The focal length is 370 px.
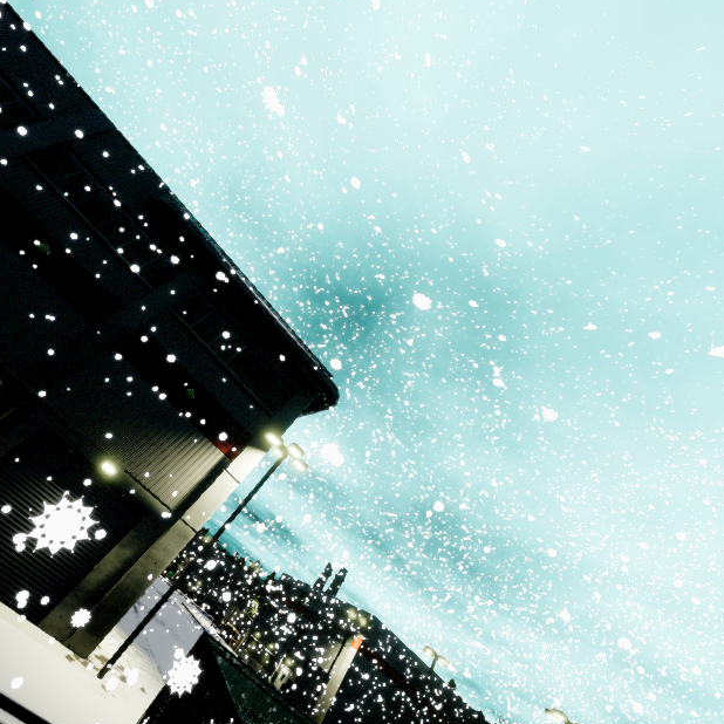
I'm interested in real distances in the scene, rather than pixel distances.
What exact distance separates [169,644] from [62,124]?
31801 millimetres

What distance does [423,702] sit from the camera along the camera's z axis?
4141 cm

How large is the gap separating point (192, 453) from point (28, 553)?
5.96 metres

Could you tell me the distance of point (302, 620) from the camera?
47.1 meters

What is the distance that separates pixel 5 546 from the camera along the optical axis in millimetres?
12850

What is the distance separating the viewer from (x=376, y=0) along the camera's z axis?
3.18 m

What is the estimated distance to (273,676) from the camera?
43.0m

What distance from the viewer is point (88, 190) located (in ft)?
51.5

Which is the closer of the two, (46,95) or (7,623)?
(7,623)

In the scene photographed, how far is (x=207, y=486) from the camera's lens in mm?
16455

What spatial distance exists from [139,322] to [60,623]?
442 inches

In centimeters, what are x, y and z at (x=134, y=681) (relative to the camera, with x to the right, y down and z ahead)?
(-375, 525, 622)

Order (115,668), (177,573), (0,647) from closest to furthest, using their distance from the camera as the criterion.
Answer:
1. (0,647)
2. (115,668)
3. (177,573)

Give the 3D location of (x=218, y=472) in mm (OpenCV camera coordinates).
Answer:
(-6484, 4992, 16998)

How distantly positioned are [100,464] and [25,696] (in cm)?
733

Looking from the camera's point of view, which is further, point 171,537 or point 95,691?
point 171,537

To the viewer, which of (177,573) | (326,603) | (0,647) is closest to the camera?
(0,647)

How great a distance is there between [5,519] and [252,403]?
9.47 m

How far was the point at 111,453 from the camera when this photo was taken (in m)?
14.9

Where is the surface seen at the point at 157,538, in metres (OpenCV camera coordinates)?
(-8.19, 7.06, 15.11)

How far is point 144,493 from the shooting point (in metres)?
15.2

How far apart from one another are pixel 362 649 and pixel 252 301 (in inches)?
1525
